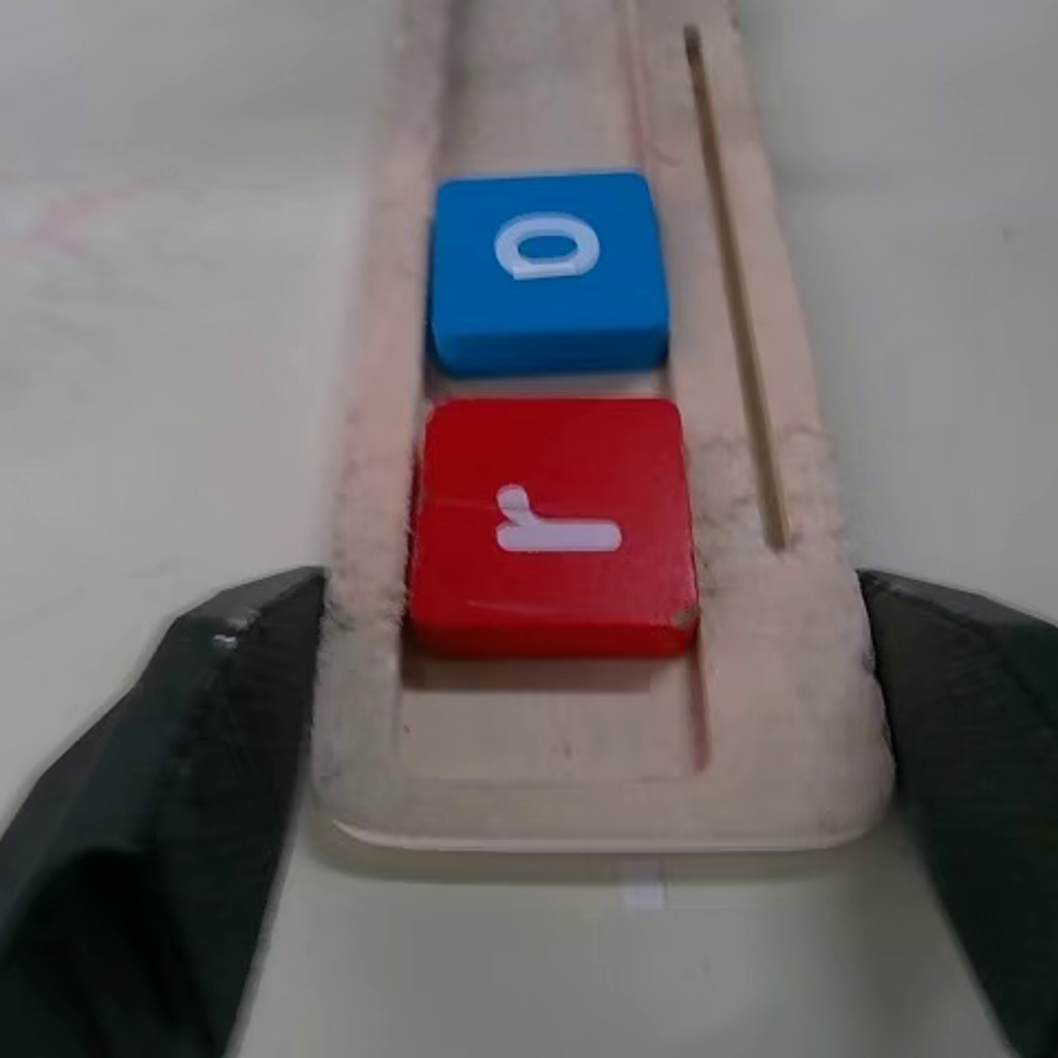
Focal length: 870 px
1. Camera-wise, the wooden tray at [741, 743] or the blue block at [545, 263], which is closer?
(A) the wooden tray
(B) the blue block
A
